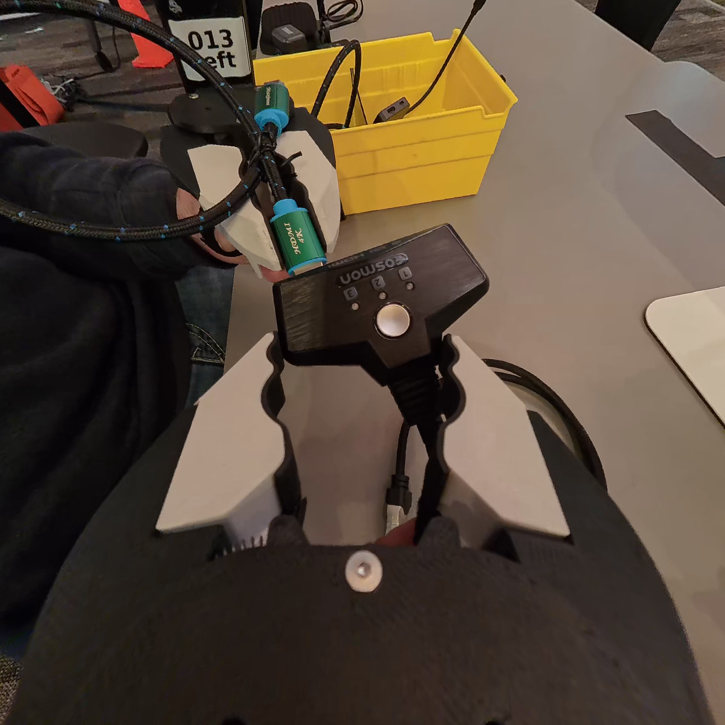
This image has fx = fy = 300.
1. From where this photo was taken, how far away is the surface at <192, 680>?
0.039 meters
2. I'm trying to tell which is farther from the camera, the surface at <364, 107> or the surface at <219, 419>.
The surface at <364, 107>
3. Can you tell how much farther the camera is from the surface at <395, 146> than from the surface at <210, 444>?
0.246 meters
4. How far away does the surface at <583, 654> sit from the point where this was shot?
0.041 meters
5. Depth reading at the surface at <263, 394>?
0.093 meters
